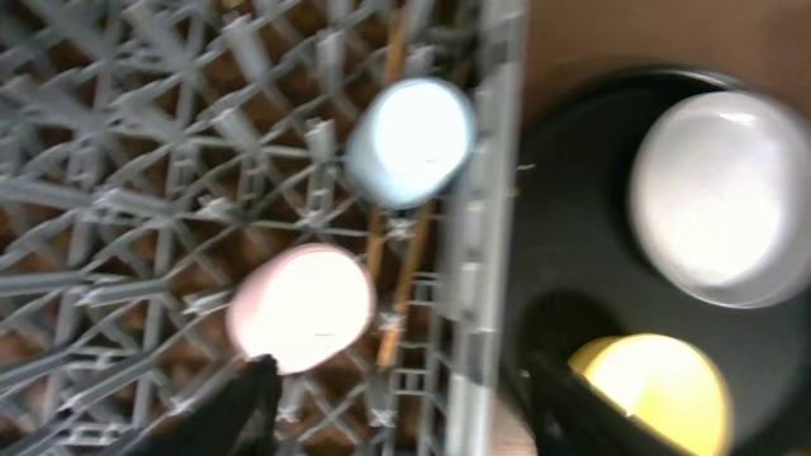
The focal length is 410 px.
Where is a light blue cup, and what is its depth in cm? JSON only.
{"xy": [409, 145], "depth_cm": 22.5}
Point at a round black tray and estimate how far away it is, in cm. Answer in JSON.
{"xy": [589, 293], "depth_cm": 35.0}
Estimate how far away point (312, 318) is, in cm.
21.8
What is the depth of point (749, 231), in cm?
37.6
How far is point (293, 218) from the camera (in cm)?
31.1
